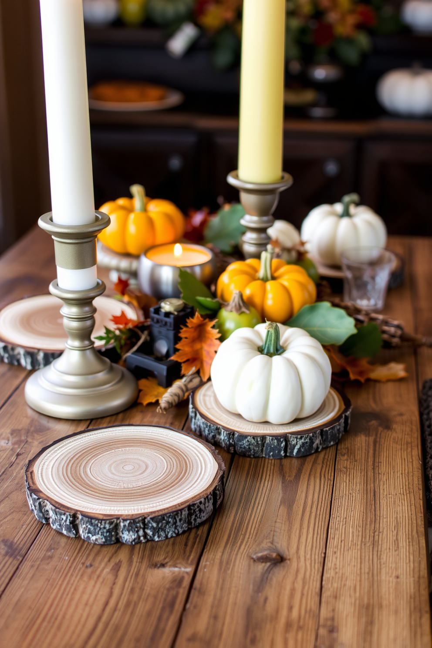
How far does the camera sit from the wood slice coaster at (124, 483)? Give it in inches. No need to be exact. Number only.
26

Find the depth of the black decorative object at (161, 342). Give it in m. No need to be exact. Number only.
0.80

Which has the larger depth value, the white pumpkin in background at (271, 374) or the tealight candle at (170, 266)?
tealight candle

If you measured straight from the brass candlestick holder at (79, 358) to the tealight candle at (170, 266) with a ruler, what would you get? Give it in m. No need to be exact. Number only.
0.13

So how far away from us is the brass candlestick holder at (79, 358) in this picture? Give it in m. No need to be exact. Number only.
0.76

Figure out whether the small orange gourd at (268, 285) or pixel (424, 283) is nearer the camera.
small orange gourd at (268, 285)

